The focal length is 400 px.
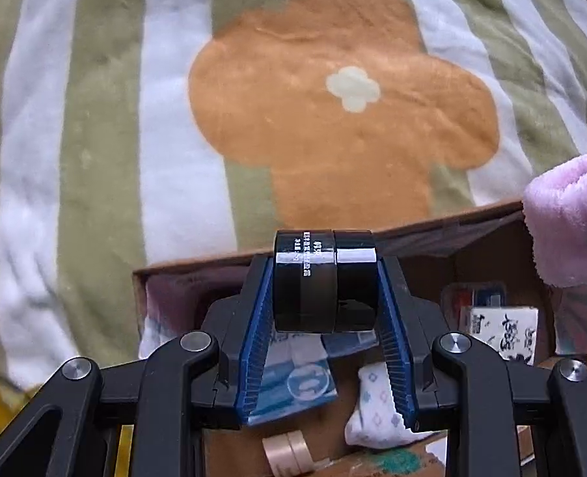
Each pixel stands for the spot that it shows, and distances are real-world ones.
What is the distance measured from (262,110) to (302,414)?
233 millimetres

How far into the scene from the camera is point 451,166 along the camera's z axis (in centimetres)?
32.4

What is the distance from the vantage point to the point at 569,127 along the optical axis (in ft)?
1.19

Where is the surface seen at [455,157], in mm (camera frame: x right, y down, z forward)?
(140, -68, 326)

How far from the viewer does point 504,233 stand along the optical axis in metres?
0.32

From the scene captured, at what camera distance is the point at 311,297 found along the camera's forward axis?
117 mm

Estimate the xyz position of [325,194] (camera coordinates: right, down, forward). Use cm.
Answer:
(2.3, -3.2, 29.7)

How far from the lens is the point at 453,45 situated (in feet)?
1.18

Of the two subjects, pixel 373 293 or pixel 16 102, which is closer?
pixel 373 293

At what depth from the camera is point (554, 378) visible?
2.55 inches

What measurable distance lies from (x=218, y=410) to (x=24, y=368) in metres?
0.28

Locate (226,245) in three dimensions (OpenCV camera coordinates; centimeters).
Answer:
(-4.6, 0.5, 27.7)

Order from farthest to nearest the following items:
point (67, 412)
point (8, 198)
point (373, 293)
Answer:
point (8, 198), point (373, 293), point (67, 412)

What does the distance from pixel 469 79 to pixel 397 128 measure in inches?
4.42

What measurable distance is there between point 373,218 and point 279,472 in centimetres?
20.6

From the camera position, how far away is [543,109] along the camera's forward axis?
1.178 ft

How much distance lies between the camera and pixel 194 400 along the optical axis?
7.3 cm

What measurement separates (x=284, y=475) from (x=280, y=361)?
0.09 m

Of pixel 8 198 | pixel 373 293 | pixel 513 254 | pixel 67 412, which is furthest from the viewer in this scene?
pixel 513 254

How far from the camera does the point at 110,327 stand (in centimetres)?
26.7

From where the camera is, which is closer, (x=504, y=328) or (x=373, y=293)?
(x=373, y=293)

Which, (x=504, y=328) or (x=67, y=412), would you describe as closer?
(x=67, y=412)

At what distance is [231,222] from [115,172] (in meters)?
0.09
